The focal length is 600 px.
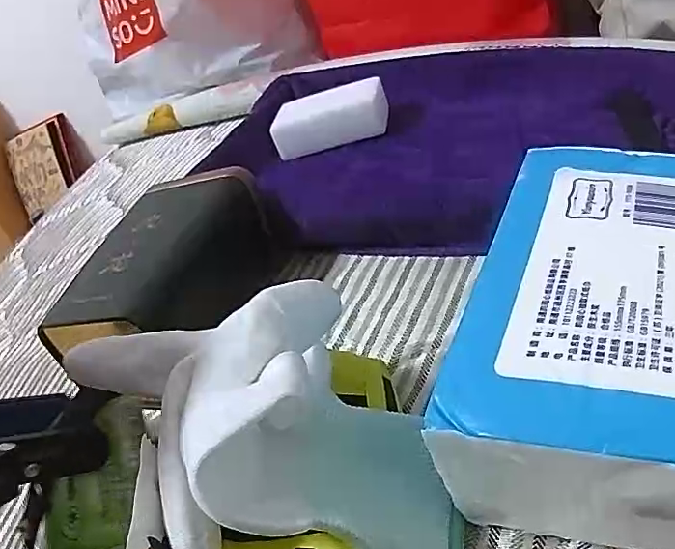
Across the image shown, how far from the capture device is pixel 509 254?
0.201 meters

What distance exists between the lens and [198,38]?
559mm

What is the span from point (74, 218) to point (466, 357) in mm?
499

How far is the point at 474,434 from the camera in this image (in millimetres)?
149

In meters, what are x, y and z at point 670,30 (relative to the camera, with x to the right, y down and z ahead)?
(0.250, -0.213, 0.399)

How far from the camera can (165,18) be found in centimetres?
54.2

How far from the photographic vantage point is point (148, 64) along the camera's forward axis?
58.5cm

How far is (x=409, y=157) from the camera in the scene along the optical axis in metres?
0.396

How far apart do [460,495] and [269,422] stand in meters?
0.065

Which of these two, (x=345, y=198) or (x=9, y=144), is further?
(x=9, y=144)

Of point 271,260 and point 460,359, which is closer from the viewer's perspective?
point 460,359

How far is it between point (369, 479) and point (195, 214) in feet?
0.575

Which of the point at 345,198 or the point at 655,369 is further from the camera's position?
the point at 345,198

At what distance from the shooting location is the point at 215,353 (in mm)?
183

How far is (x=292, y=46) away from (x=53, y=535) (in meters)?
0.515

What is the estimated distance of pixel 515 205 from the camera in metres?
0.223

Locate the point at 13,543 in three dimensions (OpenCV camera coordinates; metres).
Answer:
(-0.177, 0.126, 0.256)

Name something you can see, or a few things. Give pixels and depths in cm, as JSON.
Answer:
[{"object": "blue tissue pack", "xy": [606, 327], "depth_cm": 16.0}]
